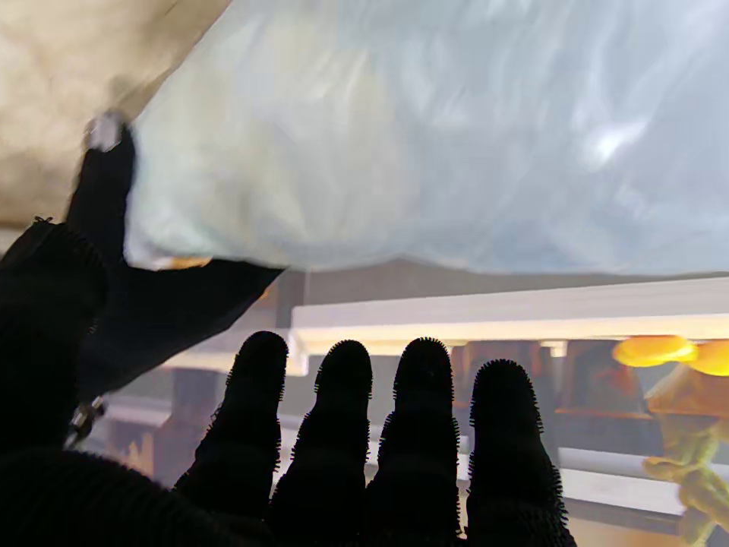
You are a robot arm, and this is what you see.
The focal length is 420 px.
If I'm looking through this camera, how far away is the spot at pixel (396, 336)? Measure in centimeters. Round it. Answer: 52 centimeters
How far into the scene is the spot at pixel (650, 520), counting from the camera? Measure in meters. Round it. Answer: 0.37 meters
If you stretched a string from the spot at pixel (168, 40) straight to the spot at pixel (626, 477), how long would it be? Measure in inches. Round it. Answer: 19 inches
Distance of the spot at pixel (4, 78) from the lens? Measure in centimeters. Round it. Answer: 17 centimeters
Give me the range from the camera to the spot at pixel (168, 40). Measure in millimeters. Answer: 160 millimeters
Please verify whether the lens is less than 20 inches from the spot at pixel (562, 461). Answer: Yep
